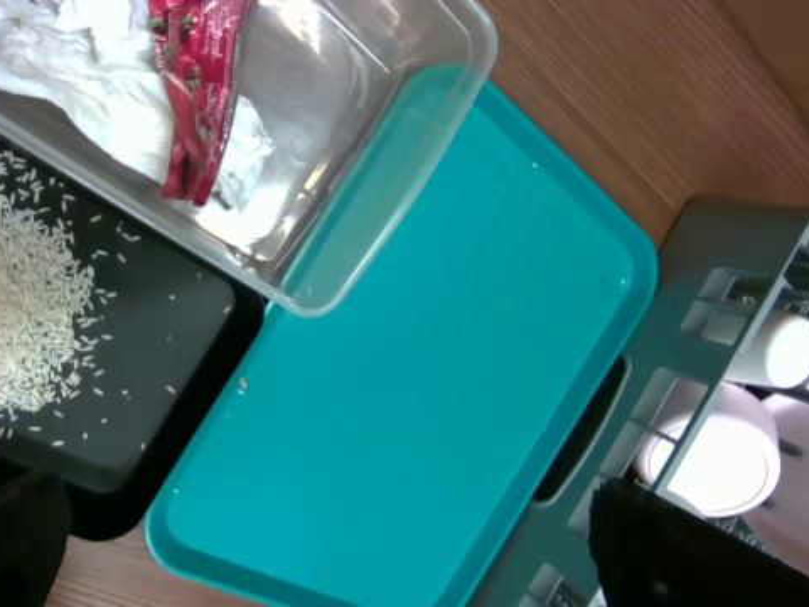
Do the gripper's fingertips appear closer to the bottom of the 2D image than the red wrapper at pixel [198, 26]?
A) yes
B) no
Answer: A) yes
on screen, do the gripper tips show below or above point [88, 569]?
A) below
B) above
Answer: B) above
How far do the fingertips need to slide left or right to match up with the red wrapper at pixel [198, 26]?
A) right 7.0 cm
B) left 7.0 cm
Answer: B) left 7.0 cm
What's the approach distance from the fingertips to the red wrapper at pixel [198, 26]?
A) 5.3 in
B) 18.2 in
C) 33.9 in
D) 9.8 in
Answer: D) 9.8 in
